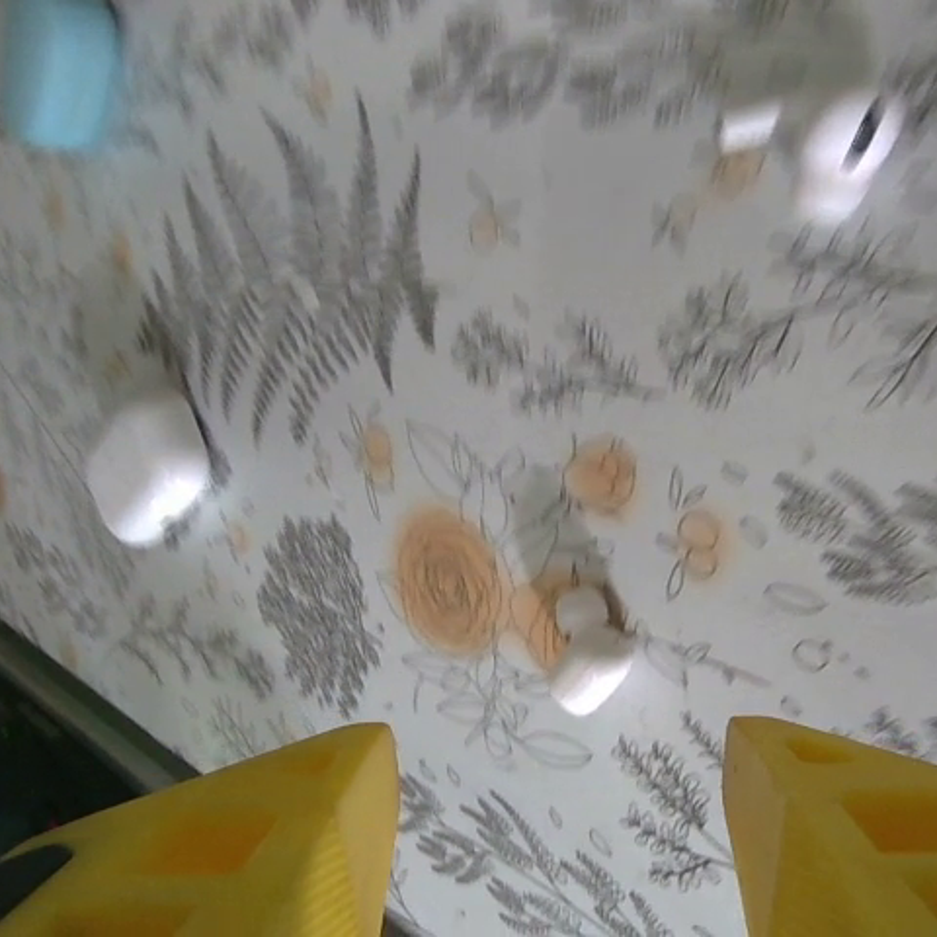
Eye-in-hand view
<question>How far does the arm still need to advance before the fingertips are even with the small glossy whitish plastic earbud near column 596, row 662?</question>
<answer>6.1 centimeters</answer>
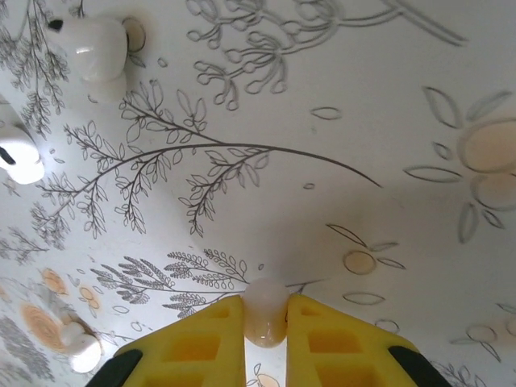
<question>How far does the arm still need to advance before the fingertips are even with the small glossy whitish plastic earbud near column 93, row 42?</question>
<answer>2.0 centimeters</answer>
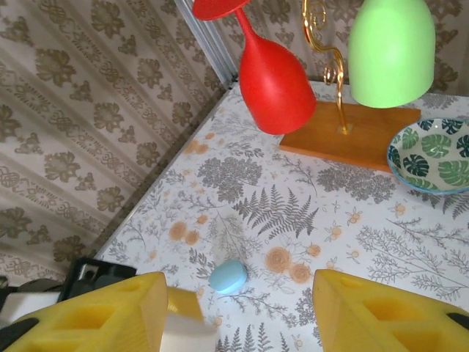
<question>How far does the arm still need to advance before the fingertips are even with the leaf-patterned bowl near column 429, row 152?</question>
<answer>32.6 centimeters</answer>
